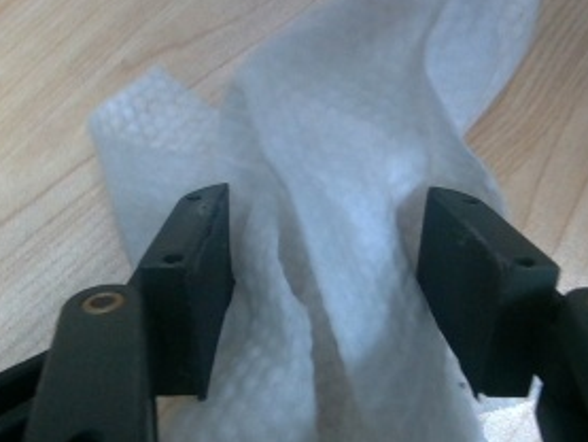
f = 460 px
<question>which one closer to camera, the spot at pixel column 402, row 321 or the spot at pixel column 1, row 175?</question>
<answer>The spot at pixel column 402, row 321.</answer>
<question>what is distance of the spot at pixel column 147, row 232 to the camera
Measure in inches.</question>
<answer>4.0 in.</answer>
<question>What's the depth of the crumpled white wipe at column 344, row 209 in this frame (inches)?</question>
<answer>3.8 in.</answer>
<question>The spot at pixel column 519, row 66 is further than the spot at pixel column 296, row 181 by how much (inches)?</question>
<answer>1.1 in.</answer>
<question>Is the spot at pixel column 13, row 149 more in the foreground than the spot at pixel column 546, row 262? (Y/N)</question>
<answer>N.</answer>
<question>Calculate the distance from the spot at pixel column 519, row 66 to the spot at pixel column 546, row 262. Measure in inches.</question>
<answer>3.1 in.</answer>
<question>Between the crumpled white wipe at column 344, row 209 and the spot at pixel column 402, row 321, how far is it (inches)?</question>
<answer>1.0 in.</answer>
